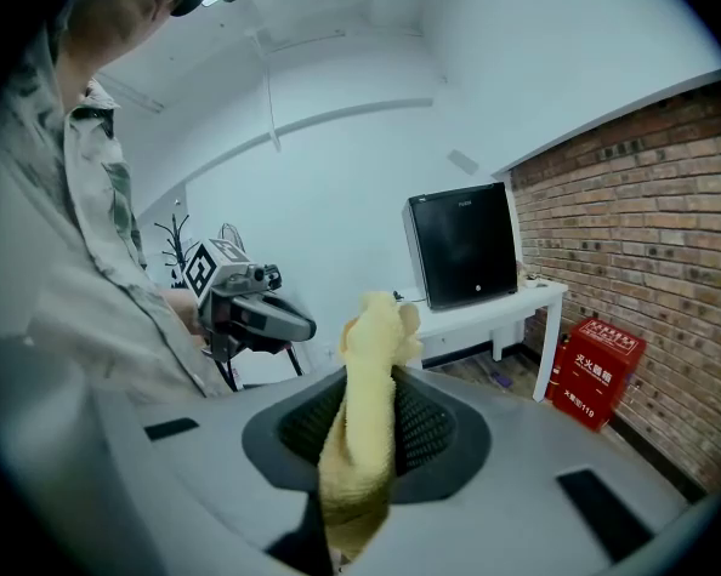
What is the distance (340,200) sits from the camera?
119.3 cm

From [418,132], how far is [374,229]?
81.8 cm

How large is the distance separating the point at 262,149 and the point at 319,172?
53.3 centimetres

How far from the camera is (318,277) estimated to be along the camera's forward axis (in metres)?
1.328

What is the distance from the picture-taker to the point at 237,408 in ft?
0.182

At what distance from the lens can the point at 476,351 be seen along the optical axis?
1395mm

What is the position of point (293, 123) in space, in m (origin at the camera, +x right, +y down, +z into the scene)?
(-0.509, -1.196, 1.011)

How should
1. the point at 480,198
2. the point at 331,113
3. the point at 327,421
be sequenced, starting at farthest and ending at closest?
the point at 331,113 > the point at 480,198 > the point at 327,421

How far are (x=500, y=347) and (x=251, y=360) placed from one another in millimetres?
2188

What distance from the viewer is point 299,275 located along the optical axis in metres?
1.331

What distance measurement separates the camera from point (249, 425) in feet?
0.161

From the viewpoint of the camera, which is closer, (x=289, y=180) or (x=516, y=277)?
(x=516, y=277)

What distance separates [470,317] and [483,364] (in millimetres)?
961

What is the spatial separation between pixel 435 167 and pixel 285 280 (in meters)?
1.390

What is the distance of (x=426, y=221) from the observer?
662 mm

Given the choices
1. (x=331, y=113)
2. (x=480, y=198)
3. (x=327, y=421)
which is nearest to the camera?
(x=327, y=421)

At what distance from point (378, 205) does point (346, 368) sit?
4.135 ft

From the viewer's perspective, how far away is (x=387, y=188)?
1161 millimetres

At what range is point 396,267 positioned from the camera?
1289 millimetres

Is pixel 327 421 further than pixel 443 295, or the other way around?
pixel 443 295

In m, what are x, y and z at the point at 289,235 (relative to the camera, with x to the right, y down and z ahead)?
(-0.521, -0.377, 1.264)

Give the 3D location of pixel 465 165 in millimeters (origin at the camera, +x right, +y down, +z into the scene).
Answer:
(774, -907, 1071)

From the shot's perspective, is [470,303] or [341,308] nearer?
[470,303]
